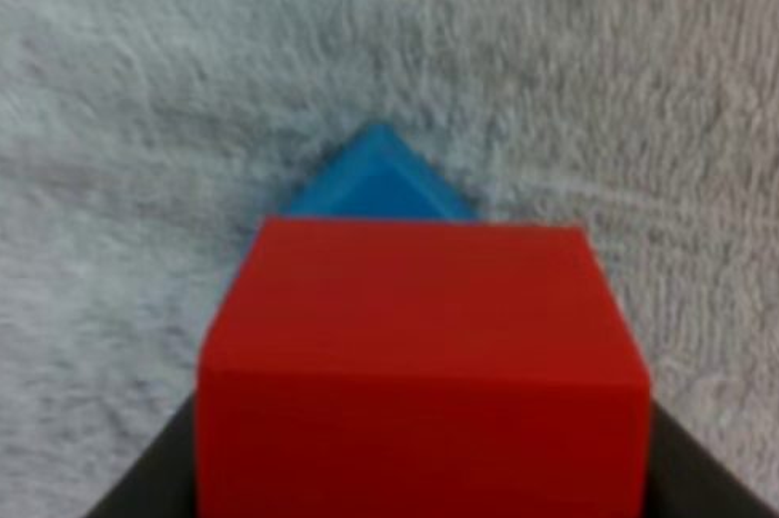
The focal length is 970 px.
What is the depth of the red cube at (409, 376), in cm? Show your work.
Physical span ≈ 3.7 cm
Edge pixels: (199, 376), (648, 376)
Span in pixels = 648 − 199 = 449 px
Depth = focal length × physical span ÷ span in pixels = 970 × 3.7 ÷ 449 = 8.0 cm
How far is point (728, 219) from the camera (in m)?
0.20
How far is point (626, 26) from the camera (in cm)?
19.0
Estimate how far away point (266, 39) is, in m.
0.19
